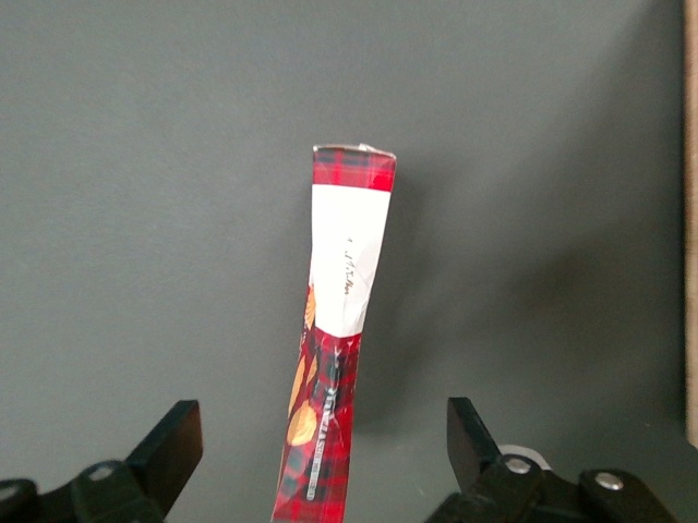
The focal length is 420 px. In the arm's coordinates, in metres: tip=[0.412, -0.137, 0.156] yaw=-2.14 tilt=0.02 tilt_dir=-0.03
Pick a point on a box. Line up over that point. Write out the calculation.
Box: pixel (333, 372)
Going straight down, the gripper lands at: (328, 358)
Offset right in the image ≈ 0.002 m
Offset up in the image ≈ -0.007 m
Image right, in the arm's axes = (cos(yaw), sin(yaw)) = (cos(-2.14), sin(-2.14)) = (-0.539, -0.842)
Image up, in the arm's axes = (-sin(yaw), cos(yaw)) = (0.842, -0.539)
Move = offset right × image right + offset up × image up = 0.002 × (-0.539, -0.842) + (-0.007) × (0.842, -0.539) = (-0.007, 0.002) m
Target = tip + move = (0.412, -0.137) + (-0.007, 0.002) = (0.405, -0.135) m
Distance to move = √((-0.007)² + 0.002²) = 0.007 m
Lined up to begin with (within 0.02 m)? 0.007 < 0.02, so yes
